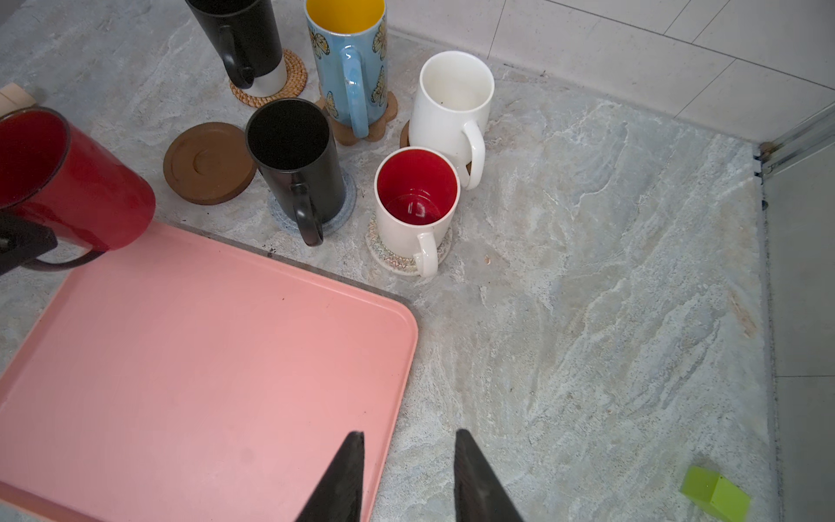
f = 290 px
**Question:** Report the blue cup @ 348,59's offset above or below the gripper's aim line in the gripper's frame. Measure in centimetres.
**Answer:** Up 14.1 cm.

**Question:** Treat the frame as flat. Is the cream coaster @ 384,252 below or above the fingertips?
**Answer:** Above.

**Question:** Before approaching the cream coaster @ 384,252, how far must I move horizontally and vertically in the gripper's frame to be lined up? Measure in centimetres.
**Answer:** Left 1.8 cm, then down 4.3 cm.

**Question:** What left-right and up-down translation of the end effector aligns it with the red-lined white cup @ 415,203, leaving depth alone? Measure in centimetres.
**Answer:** Right 2.0 cm, then up 0.4 cm.

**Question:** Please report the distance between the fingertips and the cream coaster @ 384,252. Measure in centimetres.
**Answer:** 27.1 cm.

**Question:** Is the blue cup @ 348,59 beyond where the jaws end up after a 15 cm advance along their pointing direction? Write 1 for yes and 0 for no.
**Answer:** 1

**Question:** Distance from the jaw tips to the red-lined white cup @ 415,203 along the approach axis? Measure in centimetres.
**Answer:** 29.9 cm.

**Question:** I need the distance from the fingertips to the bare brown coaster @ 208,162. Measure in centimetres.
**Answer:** 42.0 cm.

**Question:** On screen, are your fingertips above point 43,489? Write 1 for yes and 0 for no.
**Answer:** 1.

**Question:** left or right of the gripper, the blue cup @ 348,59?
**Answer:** Left.

